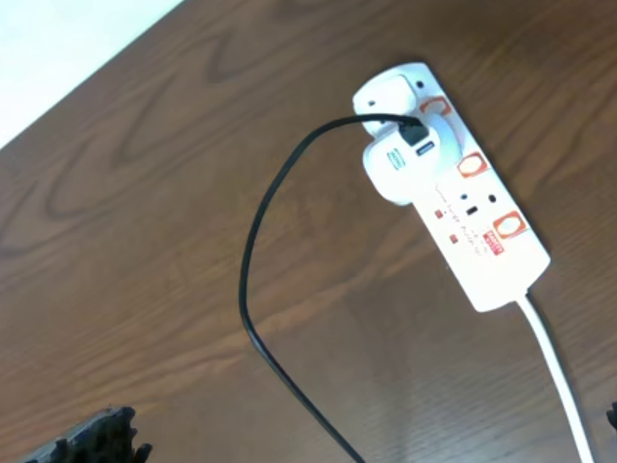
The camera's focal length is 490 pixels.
Operator: Looking down from my wrist, is the white adapter at pixel 434,174 off to my left? Yes or no?
Robot: No
Operator: Along the approach axis only, how far from the fingertips to the white adapter at pixel 434,174?
Robot: Estimated 275 mm.
